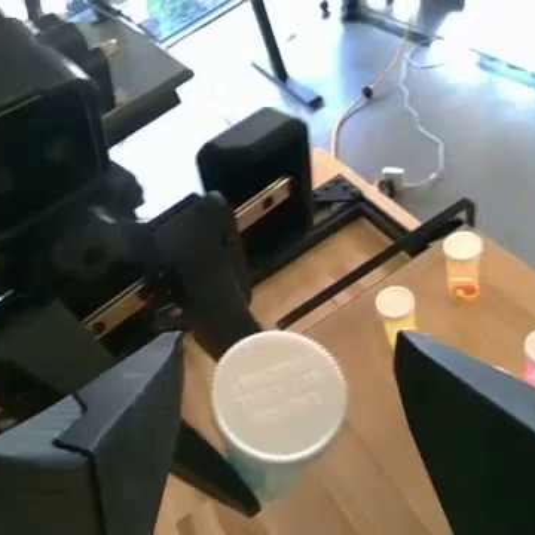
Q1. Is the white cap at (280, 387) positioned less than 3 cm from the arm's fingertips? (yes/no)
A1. Yes

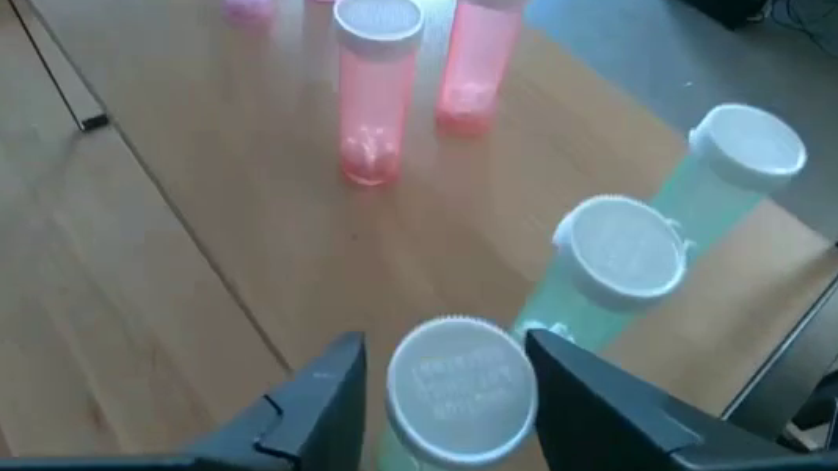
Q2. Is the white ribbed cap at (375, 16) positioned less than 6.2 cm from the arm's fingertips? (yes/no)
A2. No

